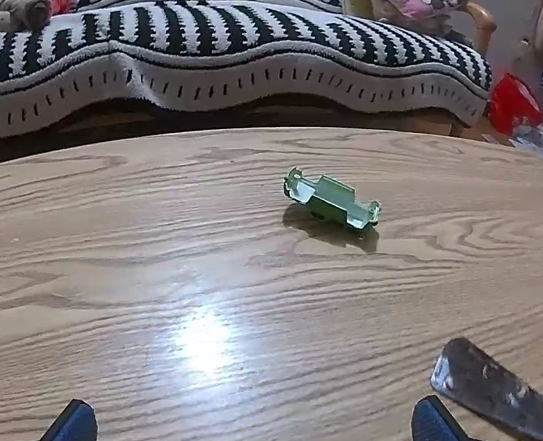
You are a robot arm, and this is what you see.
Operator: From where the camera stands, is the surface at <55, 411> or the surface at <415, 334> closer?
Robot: surface at <55, 411>
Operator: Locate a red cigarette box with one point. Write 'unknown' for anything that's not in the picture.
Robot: unknown
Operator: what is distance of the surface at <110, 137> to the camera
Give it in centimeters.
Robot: 78.2
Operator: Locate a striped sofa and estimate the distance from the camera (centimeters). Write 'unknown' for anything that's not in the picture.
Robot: <185, 43>, 74.8 cm
